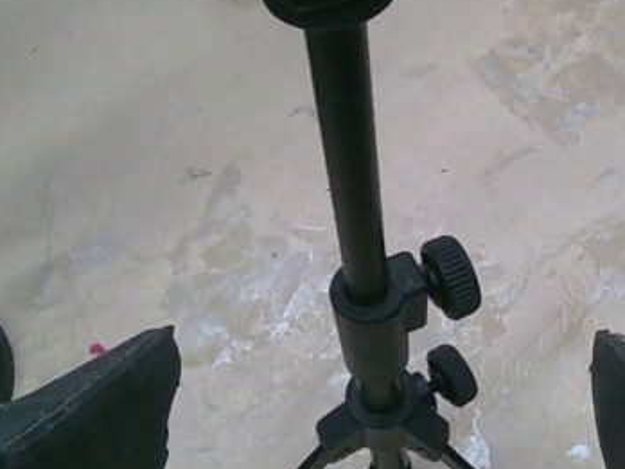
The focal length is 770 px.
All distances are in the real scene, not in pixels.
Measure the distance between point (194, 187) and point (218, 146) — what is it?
0.095 feet

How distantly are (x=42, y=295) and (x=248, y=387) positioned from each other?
114mm

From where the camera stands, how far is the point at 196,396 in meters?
0.358

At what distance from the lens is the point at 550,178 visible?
40.0 cm

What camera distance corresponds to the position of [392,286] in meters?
0.199

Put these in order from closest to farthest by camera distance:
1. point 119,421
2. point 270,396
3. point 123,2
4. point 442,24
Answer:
point 119,421
point 270,396
point 442,24
point 123,2

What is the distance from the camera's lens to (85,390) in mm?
115

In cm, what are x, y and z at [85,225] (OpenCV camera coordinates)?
(-11.3, -0.5, 41.3)

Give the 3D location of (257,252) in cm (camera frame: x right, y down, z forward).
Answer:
(-2.6, 0.9, 39.4)

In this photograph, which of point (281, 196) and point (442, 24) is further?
point (442, 24)

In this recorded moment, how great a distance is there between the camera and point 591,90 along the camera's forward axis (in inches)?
16.88

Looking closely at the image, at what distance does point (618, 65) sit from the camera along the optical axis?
0.437 meters

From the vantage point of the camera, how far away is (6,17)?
503 mm

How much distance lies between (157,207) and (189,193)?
0.059 ft

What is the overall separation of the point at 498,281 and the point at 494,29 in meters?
0.175

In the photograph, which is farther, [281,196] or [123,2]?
[123,2]

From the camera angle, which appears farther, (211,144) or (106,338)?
(211,144)

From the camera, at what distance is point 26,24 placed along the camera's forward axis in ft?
1.637

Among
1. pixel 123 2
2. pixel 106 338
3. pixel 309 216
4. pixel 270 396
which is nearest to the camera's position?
pixel 270 396

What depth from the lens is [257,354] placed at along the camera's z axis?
365 millimetres

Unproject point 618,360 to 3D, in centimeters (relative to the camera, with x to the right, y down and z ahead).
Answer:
(5.1, 2.1, 12.4)

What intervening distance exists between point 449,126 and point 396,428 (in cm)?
22.7

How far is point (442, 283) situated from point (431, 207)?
0.647 feet
